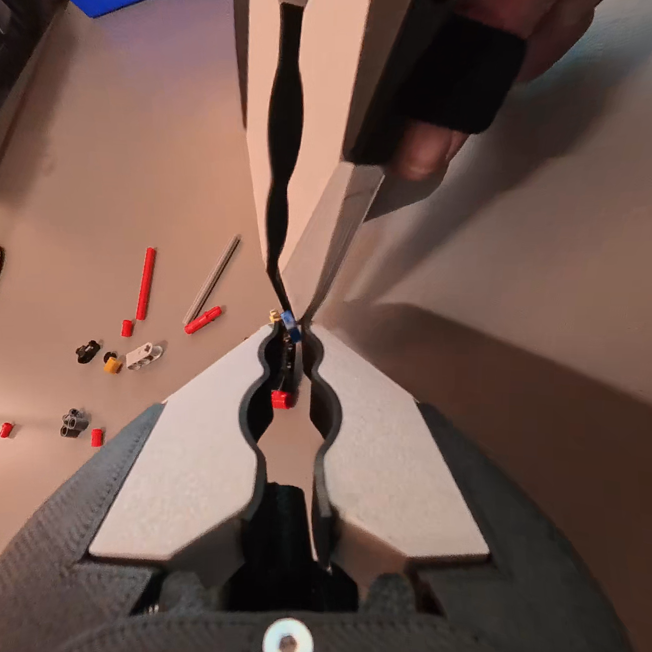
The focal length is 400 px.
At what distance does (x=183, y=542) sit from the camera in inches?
2.35

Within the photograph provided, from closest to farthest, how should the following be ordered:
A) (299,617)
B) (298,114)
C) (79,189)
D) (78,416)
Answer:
(299,617), (298,114), (78,416), (79,189)

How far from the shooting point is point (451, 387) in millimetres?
151

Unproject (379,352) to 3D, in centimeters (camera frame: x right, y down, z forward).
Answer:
(2.1, 1.2, 16.7)

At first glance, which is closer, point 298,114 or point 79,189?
point 298,114

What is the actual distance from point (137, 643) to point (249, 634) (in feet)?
0.045

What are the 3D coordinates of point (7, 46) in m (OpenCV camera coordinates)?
(-0.353, -0.305, 0.449)

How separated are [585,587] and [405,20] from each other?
0.104 m

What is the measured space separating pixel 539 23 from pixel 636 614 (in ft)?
0.552

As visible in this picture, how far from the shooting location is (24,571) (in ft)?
0.175

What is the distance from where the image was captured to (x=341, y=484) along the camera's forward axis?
7.2 cm

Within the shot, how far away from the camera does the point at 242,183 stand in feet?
0.780

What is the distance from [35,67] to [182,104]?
0.992 feet

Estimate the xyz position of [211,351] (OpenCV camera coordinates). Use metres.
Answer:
(-0.060, 0.015, 0.205)

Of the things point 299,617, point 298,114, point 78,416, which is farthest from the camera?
point 78,416

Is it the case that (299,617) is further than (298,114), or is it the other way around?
(298,114)

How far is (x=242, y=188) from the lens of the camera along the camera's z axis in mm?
236

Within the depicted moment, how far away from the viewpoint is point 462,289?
0.532 ft

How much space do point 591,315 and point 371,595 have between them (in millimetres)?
125

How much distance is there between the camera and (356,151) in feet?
0.340

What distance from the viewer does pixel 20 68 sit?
464 millimetres

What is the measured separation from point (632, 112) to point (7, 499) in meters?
0.374
